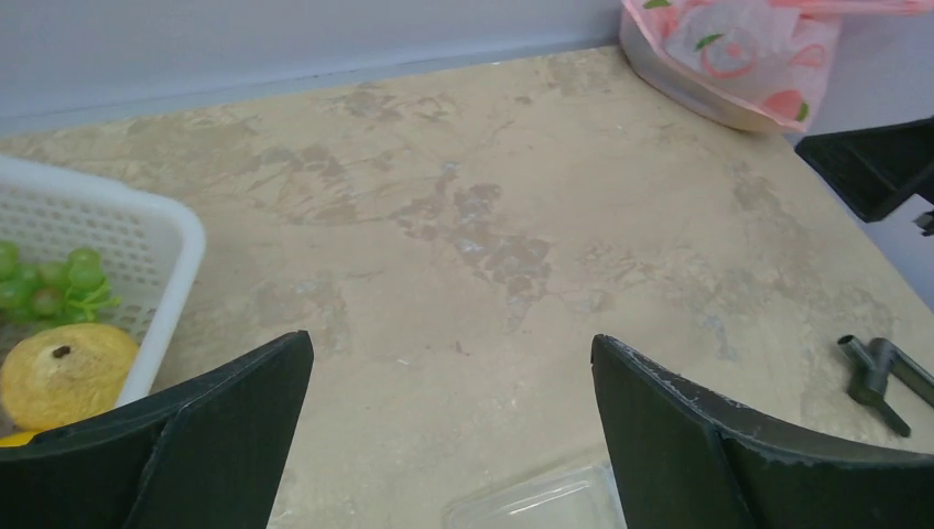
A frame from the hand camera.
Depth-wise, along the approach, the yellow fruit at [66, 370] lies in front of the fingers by 2 inches.
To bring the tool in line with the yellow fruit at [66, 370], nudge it left.
